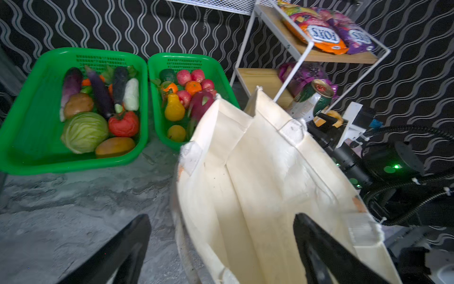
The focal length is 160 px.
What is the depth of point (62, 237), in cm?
32.6
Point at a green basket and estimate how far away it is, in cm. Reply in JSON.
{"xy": [35, 146], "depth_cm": 36.3}
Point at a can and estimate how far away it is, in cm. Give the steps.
Position in the image: (314, 99)
Edge pixels: (301, 92), (321, 110)
Size in pixels = sqrt((321 - 301)^2 + (110 - 92)^2) = 27 px
True size: about 5.8 cm
Distance = focal length * true size / size in pixels = 160 * 5.8 / 27 = 34.4 cm
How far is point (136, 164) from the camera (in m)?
0.441
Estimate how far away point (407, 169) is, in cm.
28.4
